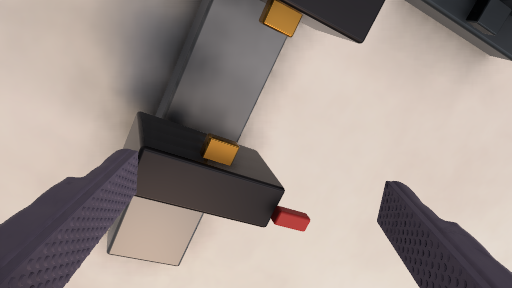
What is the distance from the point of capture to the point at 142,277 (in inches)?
16.12

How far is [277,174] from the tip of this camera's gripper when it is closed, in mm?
203

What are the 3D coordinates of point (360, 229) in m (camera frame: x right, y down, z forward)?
(0.127, 0.104, 0.477)

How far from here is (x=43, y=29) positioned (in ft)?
0.966

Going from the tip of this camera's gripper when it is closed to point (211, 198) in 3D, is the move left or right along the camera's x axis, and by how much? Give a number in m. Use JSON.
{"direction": "left", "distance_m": 0.033}

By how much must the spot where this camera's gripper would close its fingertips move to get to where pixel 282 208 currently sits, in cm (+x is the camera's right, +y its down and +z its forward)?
(1.7, 2.4, 7.9)

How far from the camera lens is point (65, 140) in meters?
0.331

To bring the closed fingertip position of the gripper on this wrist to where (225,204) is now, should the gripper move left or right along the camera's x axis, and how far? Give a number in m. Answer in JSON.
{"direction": "left", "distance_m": 0.024}

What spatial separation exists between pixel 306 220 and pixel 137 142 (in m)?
0.133

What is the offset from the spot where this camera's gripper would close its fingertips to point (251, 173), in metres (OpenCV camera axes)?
(-0.006, -0.001, 0.081)

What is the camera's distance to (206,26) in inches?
11.72

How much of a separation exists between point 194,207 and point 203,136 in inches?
2.67

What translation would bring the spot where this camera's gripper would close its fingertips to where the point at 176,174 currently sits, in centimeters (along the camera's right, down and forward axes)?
(-5.4, -0.2, 5.1)

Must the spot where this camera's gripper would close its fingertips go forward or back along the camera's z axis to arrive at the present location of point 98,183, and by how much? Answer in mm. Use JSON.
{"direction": "back", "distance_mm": 51}

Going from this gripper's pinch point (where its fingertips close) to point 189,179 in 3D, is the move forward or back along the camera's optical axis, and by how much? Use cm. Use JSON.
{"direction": "forward", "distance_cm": 5.5}

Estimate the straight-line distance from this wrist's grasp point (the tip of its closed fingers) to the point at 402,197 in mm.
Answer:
70

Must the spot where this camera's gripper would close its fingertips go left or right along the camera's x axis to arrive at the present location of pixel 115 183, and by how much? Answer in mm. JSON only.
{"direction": "left", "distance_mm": 63}

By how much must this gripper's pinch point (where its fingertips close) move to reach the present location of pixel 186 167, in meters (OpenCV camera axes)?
(-0.048, -0.007, 0.051)

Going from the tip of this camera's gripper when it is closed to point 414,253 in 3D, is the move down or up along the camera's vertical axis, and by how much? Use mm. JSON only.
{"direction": "down", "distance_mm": 23}
